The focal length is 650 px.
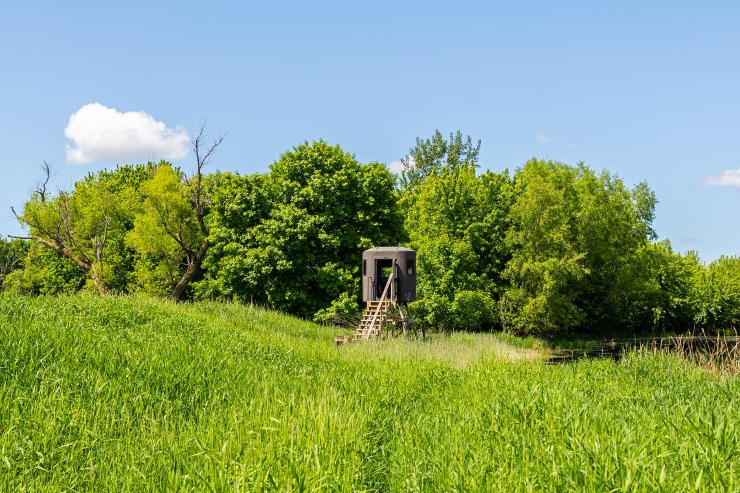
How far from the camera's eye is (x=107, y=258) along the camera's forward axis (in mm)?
44677

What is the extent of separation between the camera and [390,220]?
33272 millimetres

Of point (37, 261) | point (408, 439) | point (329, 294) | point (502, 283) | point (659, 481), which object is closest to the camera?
point (659, 481)

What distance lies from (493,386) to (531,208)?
27987 mm

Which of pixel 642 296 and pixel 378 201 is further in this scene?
pixel 642 296

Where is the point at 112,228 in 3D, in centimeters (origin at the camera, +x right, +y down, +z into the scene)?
(-1711, -115, 4368)

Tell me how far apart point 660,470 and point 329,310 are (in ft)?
87.5

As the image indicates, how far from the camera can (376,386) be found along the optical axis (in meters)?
10.7

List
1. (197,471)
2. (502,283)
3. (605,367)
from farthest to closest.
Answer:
(502,283) → (605,367) → (197,471)

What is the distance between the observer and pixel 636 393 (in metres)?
9.19

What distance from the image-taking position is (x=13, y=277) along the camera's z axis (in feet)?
152

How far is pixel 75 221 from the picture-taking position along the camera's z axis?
38.3 m

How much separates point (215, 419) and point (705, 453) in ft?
15.0

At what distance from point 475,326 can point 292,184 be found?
13653 millimetres

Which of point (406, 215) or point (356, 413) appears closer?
point (356, 413)

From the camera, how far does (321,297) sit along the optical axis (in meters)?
32.1

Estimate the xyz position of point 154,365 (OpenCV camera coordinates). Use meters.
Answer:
(-2.96, 1.65, 8.98)

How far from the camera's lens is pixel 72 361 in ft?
27.8

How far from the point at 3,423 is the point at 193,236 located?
96.8 ft

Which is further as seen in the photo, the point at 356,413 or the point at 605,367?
the point at 605,367

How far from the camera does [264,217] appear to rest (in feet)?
108

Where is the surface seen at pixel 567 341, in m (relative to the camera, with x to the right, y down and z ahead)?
(11.70, 5.65, 38.52)

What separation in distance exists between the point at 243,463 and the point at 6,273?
6259cm
